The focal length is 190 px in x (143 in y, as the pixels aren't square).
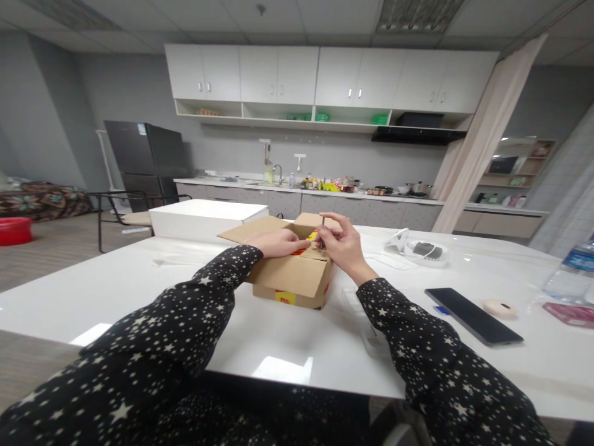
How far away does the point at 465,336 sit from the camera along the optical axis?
1.045 feet

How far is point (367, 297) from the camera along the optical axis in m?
0.290

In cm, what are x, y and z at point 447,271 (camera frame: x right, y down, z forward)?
(48.7, 20.7, 57.3)

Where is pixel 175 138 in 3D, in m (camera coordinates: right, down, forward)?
(-1.595, -1.491, 2.833)

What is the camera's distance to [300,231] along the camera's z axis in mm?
561

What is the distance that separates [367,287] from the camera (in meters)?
0.293

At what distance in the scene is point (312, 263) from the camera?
32.2 cm

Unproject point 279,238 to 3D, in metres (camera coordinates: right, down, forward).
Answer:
(-0.029, 0.038, 0.345)

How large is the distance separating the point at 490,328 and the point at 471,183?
2216mm

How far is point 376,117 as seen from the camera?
2091 millimetres

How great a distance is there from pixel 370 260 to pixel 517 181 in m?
3.379

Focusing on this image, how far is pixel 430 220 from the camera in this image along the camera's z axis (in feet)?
7.292

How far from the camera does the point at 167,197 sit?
2883 millimetres

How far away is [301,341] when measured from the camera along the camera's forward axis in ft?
1.022

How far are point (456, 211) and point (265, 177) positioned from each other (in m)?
2.495

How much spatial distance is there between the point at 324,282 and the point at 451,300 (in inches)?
12.85
